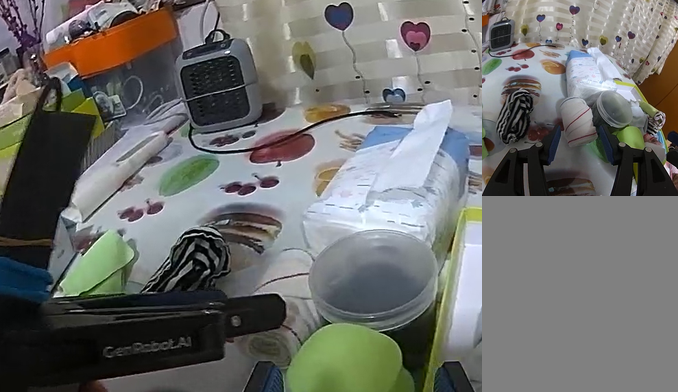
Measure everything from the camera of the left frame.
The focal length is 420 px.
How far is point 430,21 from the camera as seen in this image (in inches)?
22.65

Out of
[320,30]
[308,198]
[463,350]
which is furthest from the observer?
[320,30]

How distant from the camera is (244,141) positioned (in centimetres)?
58.4

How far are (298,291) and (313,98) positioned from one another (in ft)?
1.796

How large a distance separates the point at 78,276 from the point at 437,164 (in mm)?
316

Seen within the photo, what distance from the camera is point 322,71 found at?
694 mm

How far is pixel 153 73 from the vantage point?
34.69 inches

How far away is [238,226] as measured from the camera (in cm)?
39.9

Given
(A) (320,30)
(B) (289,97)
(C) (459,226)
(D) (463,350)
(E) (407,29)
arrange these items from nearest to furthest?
(D) (463,350) → (C) (459,226) → (E) (407,29) → (A) (320,30) → (B) (289,97)

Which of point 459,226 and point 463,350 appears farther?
point 459,226

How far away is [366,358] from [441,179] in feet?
0.478

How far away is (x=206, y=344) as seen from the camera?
152mm

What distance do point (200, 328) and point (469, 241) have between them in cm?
21.6

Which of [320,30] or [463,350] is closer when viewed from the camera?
[463,350]

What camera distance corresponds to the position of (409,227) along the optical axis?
22.8 centimetres

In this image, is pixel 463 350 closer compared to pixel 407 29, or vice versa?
pixel 463 350

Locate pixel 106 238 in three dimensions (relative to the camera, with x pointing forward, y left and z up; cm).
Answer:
(40.8, 13.7, -3.7)

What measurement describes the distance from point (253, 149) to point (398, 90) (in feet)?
0.891

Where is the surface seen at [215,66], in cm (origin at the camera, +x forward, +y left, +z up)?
(59.2, 4.3, 18.5)

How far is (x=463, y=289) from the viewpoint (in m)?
0.243

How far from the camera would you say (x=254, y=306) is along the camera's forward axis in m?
0.199

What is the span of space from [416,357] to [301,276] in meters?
0.085

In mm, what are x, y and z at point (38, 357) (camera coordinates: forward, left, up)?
(124, 72, -49)
